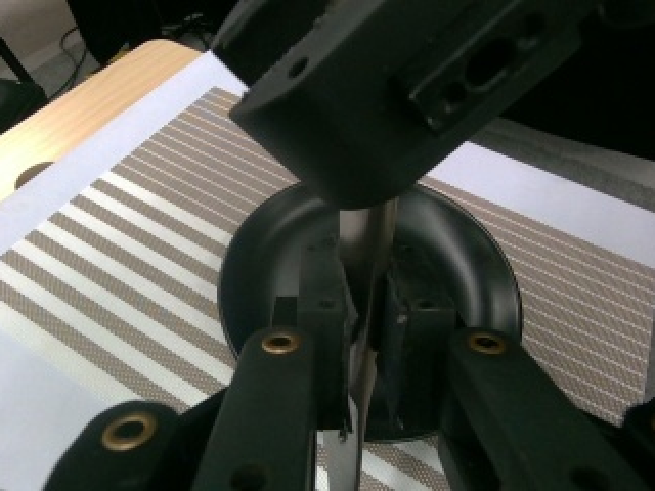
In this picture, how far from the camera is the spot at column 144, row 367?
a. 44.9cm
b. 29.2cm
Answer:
b
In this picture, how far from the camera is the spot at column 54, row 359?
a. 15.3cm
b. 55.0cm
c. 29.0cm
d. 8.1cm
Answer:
c
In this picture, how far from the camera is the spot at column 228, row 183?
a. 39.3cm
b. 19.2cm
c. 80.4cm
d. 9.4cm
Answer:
a
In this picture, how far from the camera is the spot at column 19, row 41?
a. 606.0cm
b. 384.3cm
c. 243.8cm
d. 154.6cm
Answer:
d
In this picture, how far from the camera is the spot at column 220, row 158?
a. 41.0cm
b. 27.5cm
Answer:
a
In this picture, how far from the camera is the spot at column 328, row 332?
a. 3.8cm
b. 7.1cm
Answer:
b
